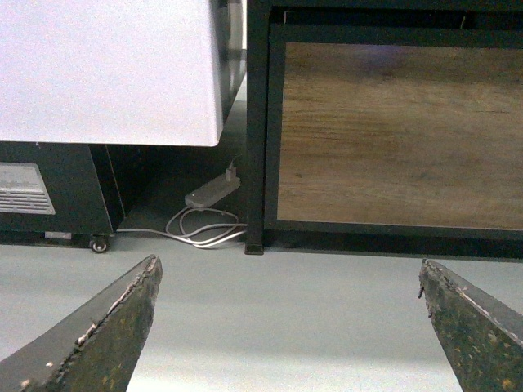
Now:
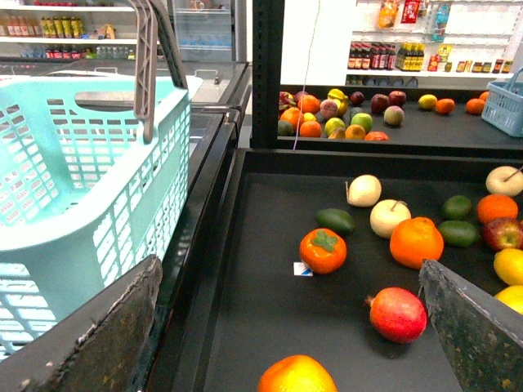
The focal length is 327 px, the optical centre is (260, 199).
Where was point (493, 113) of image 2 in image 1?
hidden
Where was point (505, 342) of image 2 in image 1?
on the gripper
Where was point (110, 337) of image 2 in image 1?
on the gripper
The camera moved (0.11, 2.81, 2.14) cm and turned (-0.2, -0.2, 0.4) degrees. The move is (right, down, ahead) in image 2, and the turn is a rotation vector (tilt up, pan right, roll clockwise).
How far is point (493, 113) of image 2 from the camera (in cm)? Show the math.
In image 1: hidden, so can't triangulate
Depth by eye ≈ 141.0 cm
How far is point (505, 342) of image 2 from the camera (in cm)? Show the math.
In image 1: it moves with the camera, so can't triangulate
Depth by eye ≈ 7.0 cm
